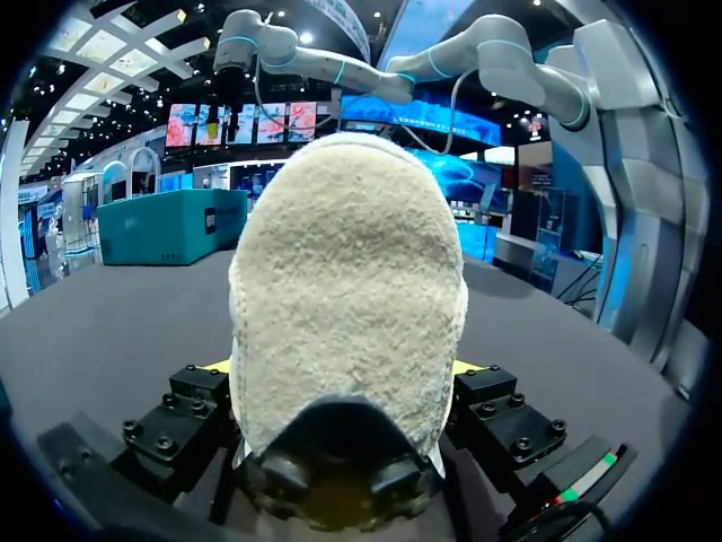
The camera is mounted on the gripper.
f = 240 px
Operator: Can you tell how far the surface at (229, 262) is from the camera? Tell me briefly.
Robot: Around 396 mm.
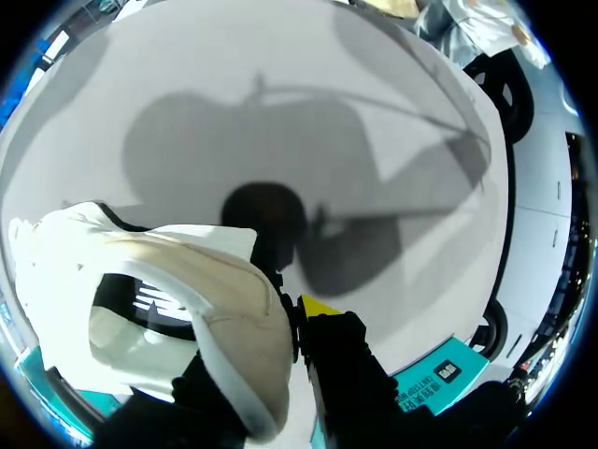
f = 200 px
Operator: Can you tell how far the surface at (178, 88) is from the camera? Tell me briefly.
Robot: Around 122 mm.
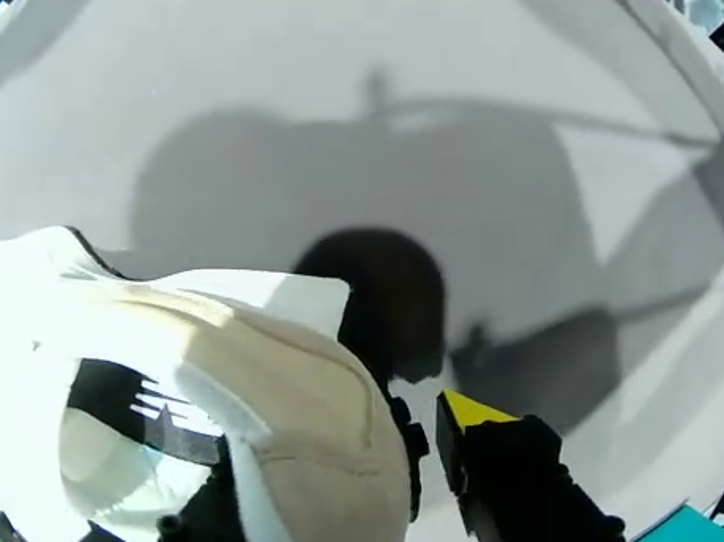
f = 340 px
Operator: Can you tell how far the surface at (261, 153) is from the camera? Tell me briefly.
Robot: Around 135 mm.
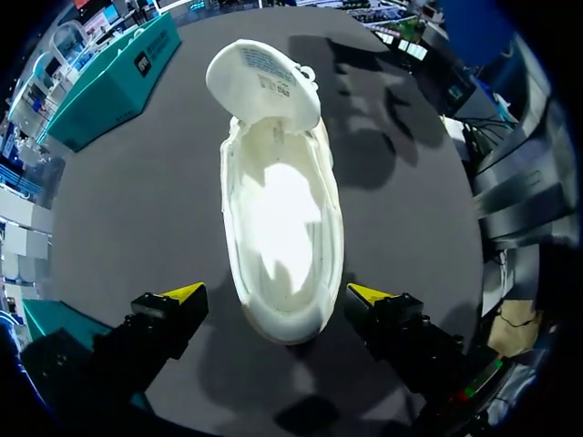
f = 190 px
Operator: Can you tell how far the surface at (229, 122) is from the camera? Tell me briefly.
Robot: Around 248 mm.
